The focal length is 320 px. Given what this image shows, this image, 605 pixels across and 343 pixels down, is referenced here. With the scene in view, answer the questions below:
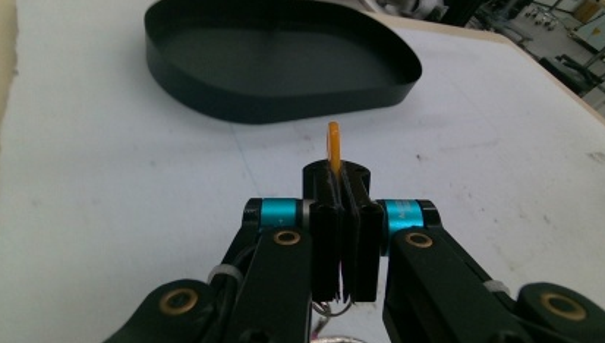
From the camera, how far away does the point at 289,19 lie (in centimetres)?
37.3

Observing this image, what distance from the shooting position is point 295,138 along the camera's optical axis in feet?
0.867

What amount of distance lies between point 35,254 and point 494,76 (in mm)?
608

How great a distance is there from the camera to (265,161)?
0.238m

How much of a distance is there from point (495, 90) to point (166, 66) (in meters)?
0.473

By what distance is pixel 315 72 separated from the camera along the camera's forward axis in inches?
13.26

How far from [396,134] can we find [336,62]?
0.114m

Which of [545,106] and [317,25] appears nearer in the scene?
[317,25]

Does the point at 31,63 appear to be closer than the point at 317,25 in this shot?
Yes

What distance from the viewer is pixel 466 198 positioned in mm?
294

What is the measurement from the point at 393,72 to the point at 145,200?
0.328 metres

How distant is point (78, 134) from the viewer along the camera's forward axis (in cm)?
19.9

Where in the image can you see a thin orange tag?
[333,147]

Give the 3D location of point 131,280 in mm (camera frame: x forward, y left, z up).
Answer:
(159, 86, -55)

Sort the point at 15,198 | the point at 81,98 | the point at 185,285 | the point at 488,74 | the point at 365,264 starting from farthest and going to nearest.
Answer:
the point at 488,74, the point at 81,98, the point at 15,198, the point at 365,264, the point at 185,285

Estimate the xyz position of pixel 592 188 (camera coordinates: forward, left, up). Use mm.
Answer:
(395, -364, -21)

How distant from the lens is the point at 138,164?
0.658 feet

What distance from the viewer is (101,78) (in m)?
0.234
